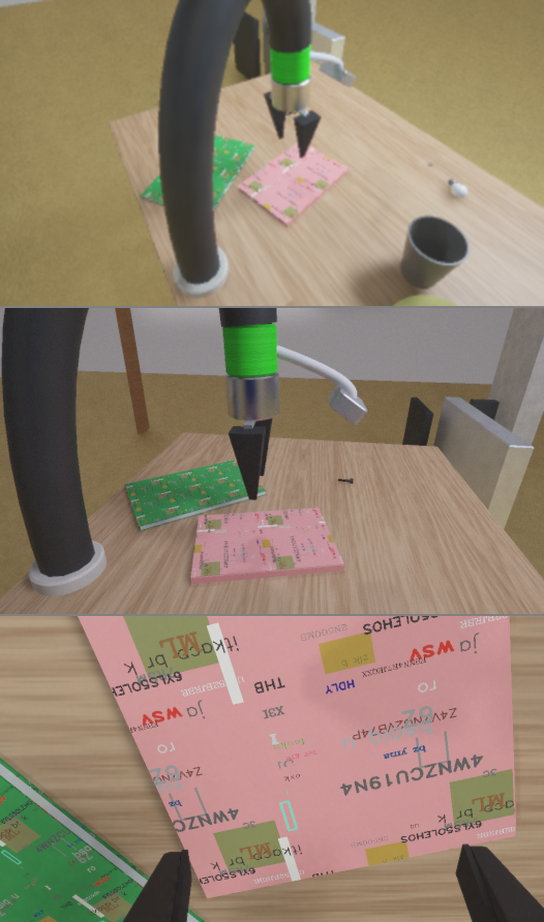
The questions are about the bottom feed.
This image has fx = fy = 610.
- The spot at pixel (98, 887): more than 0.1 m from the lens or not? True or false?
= True
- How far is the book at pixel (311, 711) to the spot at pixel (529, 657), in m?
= 0.085
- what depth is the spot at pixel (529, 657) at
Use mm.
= 231
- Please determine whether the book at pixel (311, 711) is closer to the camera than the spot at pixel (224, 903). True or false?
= True
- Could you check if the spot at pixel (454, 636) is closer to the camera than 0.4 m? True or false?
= True
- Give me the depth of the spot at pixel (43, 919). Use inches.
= 11.5
